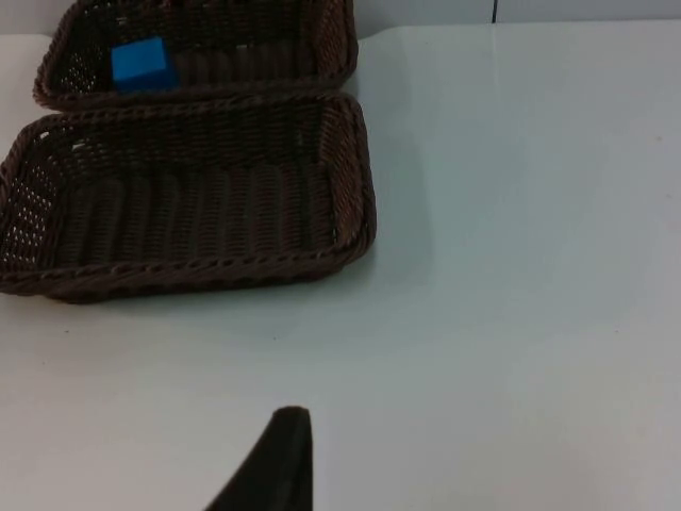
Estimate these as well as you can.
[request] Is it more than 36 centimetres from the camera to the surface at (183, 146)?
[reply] yes
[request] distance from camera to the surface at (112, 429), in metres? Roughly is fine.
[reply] Roughly 0.44 metres.
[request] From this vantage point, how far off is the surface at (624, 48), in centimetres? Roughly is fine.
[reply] The surface at (624, 48) sits about 68 centimetres away.
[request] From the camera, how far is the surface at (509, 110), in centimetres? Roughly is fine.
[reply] It's 63 centimetres away.
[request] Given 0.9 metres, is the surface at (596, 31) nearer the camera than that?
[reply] yes
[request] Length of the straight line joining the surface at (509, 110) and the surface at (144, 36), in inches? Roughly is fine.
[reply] About 15 inches apart.
